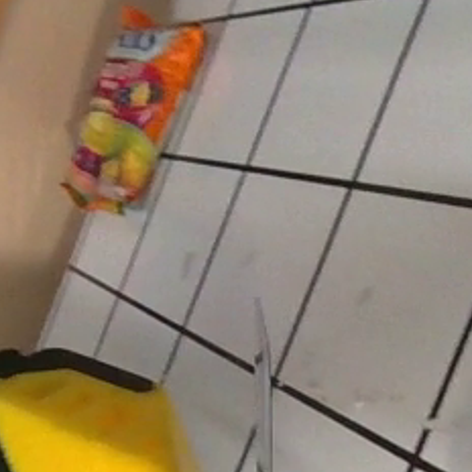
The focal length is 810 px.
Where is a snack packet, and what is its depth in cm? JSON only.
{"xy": [151, 68], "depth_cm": 53.6}
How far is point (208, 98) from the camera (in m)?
0.525
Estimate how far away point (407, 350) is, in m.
0.320
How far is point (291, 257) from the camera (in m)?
0.400
